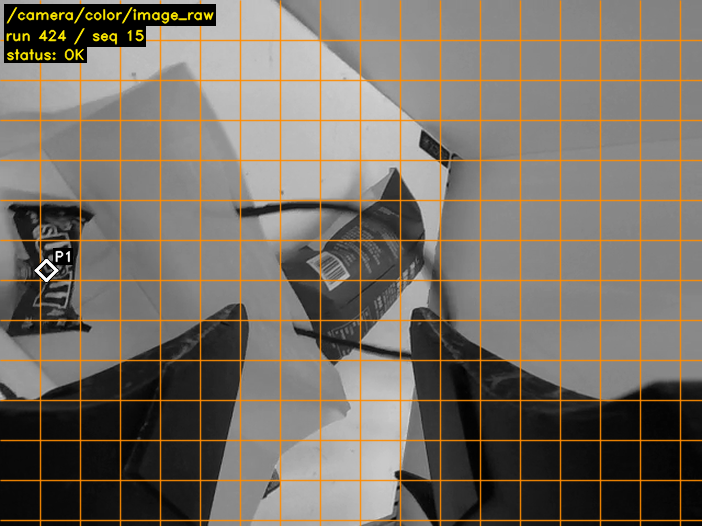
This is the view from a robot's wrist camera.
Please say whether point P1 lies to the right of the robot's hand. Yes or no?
No.
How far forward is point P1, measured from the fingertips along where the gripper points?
Roughly 5.5 inches.
